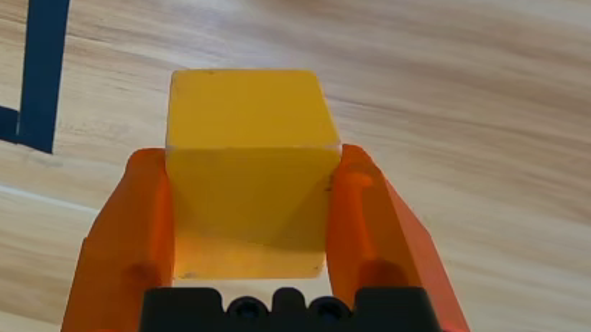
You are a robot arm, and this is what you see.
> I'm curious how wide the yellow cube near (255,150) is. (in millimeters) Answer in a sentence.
Width-wise, the yellow cube near (255,150) comes in at 38 millimeters.
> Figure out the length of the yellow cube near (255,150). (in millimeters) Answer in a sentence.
The actual length of the yellow cube near (255,150) is close to 55 millimeters.
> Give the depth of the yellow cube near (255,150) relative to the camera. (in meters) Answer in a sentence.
The depth of the yellow cube near (255,150) is 0.128 meters.
